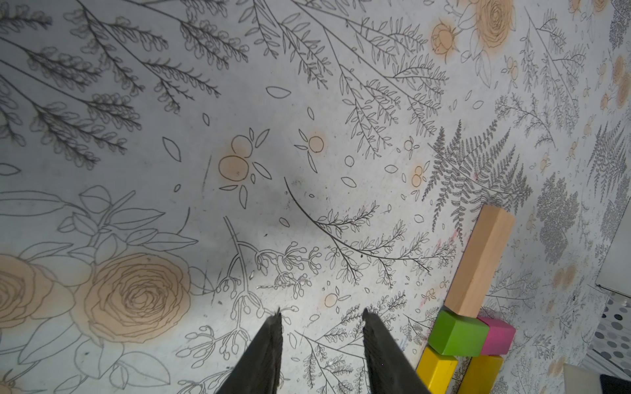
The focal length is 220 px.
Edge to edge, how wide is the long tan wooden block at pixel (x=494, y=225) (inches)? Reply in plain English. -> Side to side, the width of the long tan wooden block at pixel (x=494, y=225) is about 1.2 inches.
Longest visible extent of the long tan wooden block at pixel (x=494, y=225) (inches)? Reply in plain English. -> At its longest, the long tan wooden block at pixel (x=494, y=225) measures roughly 3.4 inches.
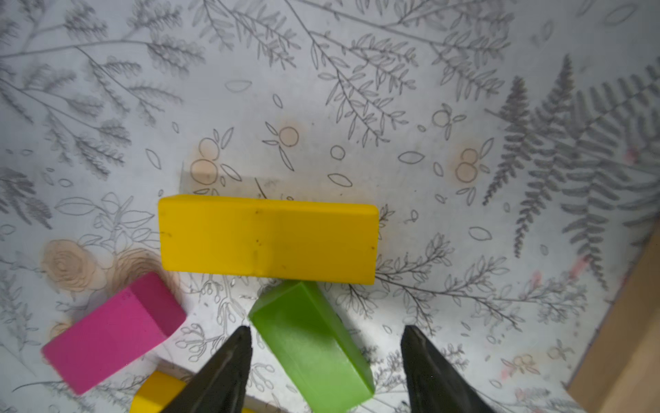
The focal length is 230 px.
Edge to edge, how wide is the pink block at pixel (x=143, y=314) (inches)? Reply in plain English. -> Side to side, the width of the pink block at pixel (x=143, y=314) is about 1.1 inches.
